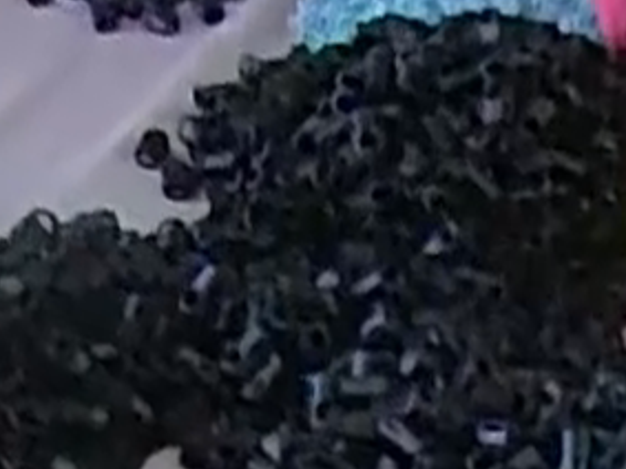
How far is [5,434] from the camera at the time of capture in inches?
22.27

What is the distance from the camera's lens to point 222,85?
0.795m

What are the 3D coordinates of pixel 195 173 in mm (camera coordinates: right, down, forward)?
(-51, -27, 749)

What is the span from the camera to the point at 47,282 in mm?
620

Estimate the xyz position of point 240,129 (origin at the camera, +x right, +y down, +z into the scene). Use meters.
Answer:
(-0.032, -0.046, 0.755)

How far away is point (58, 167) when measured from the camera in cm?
78.2

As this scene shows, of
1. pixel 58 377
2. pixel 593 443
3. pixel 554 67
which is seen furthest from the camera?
pixel 554 67

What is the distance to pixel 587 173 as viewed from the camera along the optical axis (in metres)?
0.674

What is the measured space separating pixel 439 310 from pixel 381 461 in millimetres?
89

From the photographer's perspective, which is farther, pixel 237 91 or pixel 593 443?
pixel 237 91

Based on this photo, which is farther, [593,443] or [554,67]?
[554,67]

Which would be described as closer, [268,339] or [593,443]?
[593,443]

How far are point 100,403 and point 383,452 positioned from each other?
0.111 m

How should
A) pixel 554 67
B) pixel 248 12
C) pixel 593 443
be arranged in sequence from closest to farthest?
pixel 593 443, pixel 554 67, pixel 248 12

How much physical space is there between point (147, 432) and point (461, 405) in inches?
4.54

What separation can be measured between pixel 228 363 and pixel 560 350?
0.116m

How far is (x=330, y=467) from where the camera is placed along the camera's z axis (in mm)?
554

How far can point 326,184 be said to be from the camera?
2.210 ft

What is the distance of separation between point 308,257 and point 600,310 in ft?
0.362

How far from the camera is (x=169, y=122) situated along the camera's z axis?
782 millimetres

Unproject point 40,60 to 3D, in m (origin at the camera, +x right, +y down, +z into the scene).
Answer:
(-0.144, -0.092, 0.901)

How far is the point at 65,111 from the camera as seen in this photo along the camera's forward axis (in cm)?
83.6

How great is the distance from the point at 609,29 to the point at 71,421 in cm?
33.2
